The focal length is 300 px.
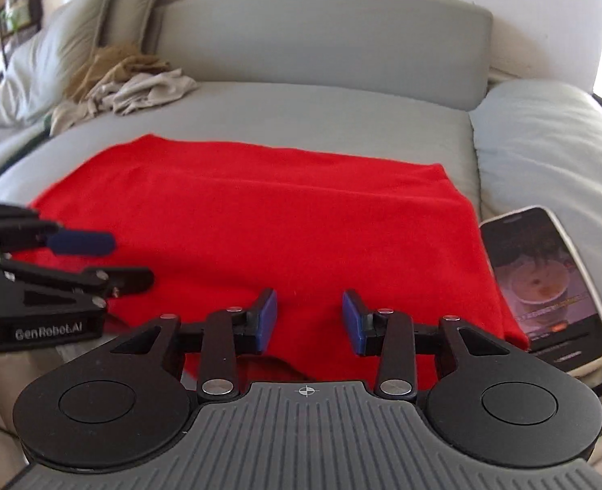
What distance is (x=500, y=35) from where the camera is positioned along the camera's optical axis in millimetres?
472

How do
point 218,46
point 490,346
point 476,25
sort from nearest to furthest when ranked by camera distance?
point 490,346 → point 476,25 → point 218,46

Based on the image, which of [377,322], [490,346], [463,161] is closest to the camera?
[490,346]

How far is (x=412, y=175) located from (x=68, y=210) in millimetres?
345

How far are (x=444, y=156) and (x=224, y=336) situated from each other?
0.380 meters

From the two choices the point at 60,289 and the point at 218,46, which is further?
the point at 218,46

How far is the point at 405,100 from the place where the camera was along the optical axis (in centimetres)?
50.1

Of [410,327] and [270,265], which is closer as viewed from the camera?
[410,327]

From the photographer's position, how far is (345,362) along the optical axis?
13.2 centimetres

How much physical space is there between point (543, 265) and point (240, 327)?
0.750 feet

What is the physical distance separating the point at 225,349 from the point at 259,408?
24 mm

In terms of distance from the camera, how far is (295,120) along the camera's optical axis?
0.420 metres

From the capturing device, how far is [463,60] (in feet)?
1.488

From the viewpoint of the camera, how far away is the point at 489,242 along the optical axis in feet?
0.742

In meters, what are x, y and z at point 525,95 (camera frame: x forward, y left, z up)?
(0.379, -0.402, 0.264)

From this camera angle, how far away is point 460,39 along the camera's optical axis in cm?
43.8

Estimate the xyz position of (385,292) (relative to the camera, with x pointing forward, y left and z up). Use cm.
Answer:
(15.9, -4.6, -2.6)

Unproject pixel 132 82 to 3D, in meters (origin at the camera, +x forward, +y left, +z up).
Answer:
(0.522, 0.377, 0.353)

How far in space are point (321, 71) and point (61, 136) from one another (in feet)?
1.909

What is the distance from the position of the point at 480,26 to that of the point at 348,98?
13.56 inches

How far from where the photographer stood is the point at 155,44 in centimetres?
68.6

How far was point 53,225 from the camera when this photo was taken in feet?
0.505
